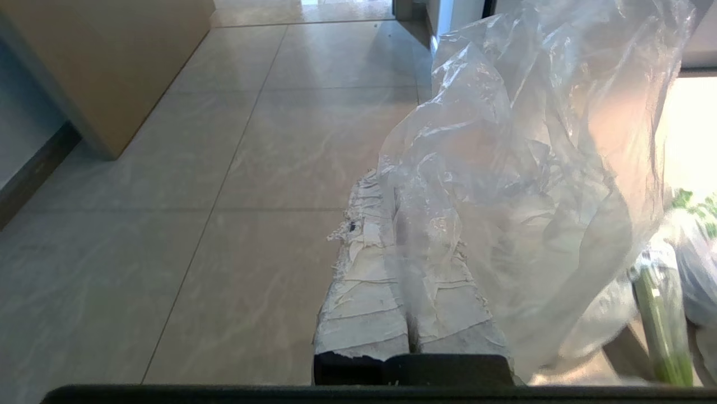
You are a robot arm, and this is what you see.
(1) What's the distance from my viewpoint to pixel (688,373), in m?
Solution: 0.658
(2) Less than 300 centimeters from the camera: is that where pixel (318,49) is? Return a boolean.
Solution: true
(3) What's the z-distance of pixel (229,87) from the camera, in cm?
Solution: 144.2
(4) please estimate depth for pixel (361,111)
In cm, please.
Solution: 127.9
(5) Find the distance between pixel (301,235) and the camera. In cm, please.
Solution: 93.5
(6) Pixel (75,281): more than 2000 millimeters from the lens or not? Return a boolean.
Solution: false
